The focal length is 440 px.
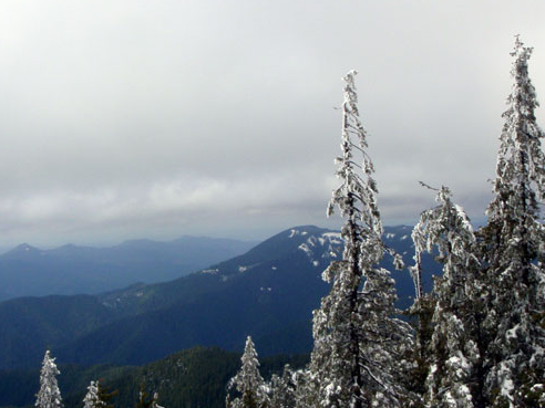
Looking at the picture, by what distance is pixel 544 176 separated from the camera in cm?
1534

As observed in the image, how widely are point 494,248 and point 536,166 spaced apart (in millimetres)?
3029

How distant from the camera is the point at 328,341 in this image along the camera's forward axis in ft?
47.8

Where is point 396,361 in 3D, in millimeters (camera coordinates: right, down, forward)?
(4190, 5395, 15175)

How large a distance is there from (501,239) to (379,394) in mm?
6732

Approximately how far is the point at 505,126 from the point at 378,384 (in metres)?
9.82

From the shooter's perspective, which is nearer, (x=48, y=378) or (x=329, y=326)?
(x=329, y=326)

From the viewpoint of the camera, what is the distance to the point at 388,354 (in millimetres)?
14741

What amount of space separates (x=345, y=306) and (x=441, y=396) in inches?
186

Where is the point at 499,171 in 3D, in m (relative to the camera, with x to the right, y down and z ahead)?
(7.67, -1.06, 15.53)

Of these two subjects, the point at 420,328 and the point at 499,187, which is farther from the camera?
the point at 420,328

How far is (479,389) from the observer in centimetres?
1600

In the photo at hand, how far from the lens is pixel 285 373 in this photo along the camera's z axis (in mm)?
45444

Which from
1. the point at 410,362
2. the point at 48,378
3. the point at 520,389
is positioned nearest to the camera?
the point at 520,389

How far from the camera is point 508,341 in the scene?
1474 centimetres

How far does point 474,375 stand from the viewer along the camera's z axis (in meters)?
16.1

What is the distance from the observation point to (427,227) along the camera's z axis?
15889 millimetres

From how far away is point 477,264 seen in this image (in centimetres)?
1529

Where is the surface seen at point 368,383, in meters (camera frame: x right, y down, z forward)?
(3.17, 6.00, 14.73)

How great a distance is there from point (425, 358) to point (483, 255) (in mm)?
6145

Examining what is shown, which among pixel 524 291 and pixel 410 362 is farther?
pixel 410 362

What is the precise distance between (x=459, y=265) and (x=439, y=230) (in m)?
1.41

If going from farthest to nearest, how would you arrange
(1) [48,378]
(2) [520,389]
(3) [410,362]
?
(1) [48,378], (3) [410,362], (2) [520,389]
